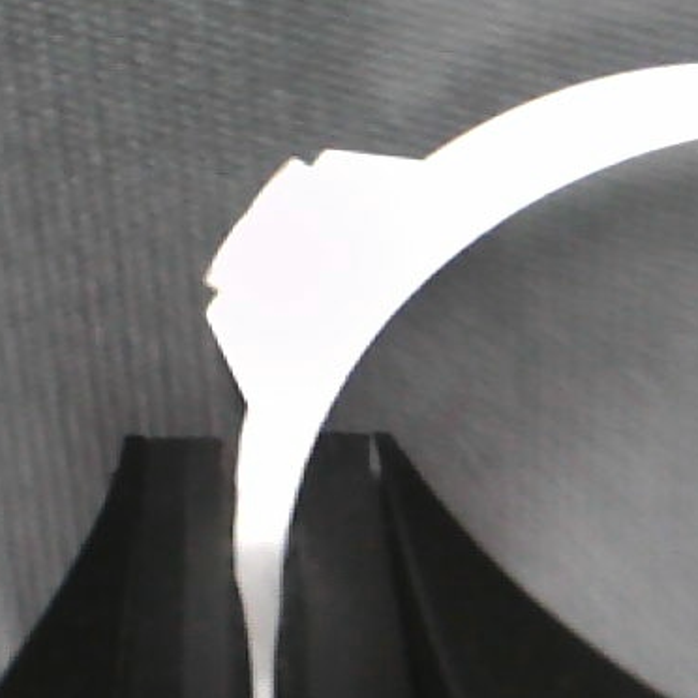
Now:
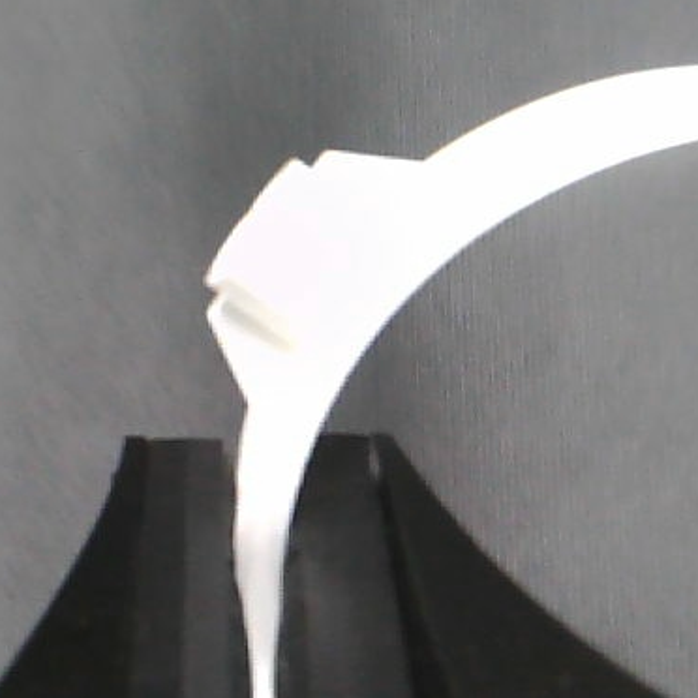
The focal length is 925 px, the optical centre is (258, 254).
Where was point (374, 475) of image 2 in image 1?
on the gripper
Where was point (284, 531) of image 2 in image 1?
moved
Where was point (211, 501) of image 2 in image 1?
on the gripper
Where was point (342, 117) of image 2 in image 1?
[278, 104]
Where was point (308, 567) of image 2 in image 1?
on the gripper
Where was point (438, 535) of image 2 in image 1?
on the gripper
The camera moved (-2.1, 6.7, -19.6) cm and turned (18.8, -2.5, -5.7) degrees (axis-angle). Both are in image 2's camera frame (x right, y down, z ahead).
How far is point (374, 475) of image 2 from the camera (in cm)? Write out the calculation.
In image 1: it moves with the camera, so can't triangulate
Estimated depth: about 10.4 cm
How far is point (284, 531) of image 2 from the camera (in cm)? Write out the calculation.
In image 1: it moved, so can't triangulate
Estimated depth: about 9.9 cm
